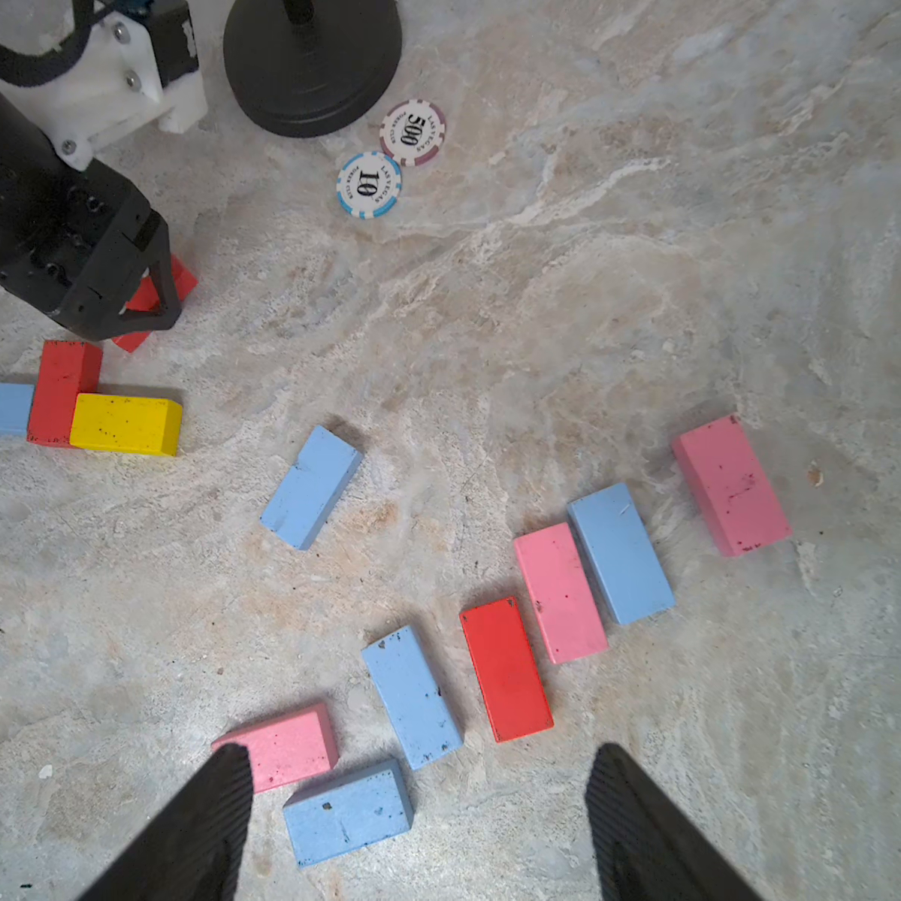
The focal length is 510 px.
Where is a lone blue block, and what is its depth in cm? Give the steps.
Pixel: (311, 488)
Opposite edges: (281, 538), (341, 440)
Size in pixels = √((341 − 281)² + (538 − 440)²) = 115 px
Real size ≈ 6.0 cm
Distance = focal length × real size ÷ size in pixels = 510 × 6.0 ÷ 115 = 26.6 cm
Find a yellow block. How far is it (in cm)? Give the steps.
Pixel: (125, 424)
Opposite edges: (73, 420), (180, 428)
Size in pixels = √((180 − 73)² + (428 − 420)²) = 107 px
Real size ≈ 6.5 cm
Distance = focal length × real size ÷ size in pixels = 510 × 6.5 ÷ 107 = 31.0 cm
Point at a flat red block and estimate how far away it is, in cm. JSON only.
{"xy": [505, 669], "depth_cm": 25.1}
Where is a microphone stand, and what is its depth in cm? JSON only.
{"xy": [312, 65], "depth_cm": 30.7}
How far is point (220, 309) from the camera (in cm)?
31.6
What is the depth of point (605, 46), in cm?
30.0
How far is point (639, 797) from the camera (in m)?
0.076
